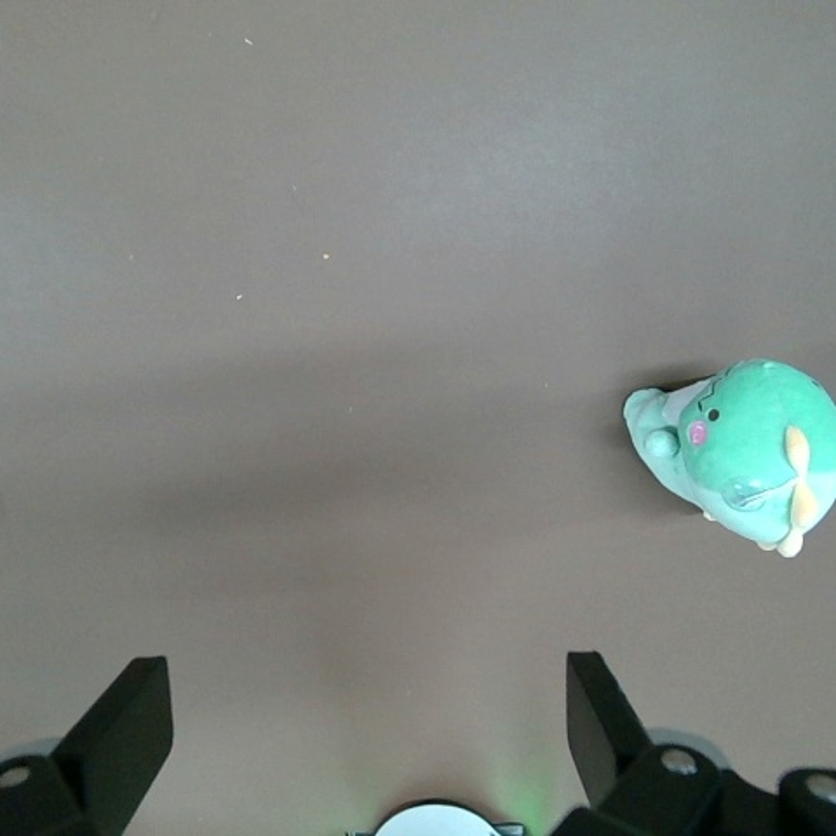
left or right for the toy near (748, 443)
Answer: Right, judging by the image.
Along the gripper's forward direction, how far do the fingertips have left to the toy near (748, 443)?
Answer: 25.9 cm ahead.
